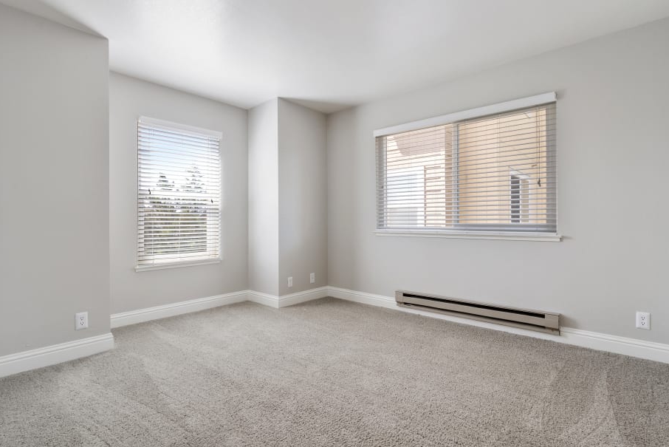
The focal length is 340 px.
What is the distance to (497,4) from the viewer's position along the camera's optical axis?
2.40 meters

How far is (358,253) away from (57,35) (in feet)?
11.8

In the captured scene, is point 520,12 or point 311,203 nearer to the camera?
point 520,12

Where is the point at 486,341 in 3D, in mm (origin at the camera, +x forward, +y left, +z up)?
(3071, -1353, -1053)

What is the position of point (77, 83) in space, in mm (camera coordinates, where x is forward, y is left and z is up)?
(2694, 2039, 1115)

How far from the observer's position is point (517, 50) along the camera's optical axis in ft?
10.1

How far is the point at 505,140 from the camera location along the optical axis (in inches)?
132

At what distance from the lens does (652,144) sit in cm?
264

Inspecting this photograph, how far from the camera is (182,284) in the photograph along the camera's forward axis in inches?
156

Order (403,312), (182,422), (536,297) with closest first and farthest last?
(182,422), (536,297), (403,312)

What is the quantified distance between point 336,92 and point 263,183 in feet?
4.74

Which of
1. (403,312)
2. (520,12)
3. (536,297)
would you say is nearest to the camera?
(520,12)

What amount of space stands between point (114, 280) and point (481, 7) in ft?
13.1

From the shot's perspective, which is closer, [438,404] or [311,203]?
[438,404]

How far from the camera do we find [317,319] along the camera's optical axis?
374 centimetres

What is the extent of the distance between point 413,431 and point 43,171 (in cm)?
305

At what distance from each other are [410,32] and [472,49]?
2.25ft

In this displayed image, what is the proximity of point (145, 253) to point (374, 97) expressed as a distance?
319 centimetres

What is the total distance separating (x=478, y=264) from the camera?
3.51 metres

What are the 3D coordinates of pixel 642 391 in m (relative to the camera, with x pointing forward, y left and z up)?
(2.17, -1.93, -1.05)

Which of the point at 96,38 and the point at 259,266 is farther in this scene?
the point at 259,266

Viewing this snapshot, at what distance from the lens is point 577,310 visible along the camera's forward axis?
116 inches

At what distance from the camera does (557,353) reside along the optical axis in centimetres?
278
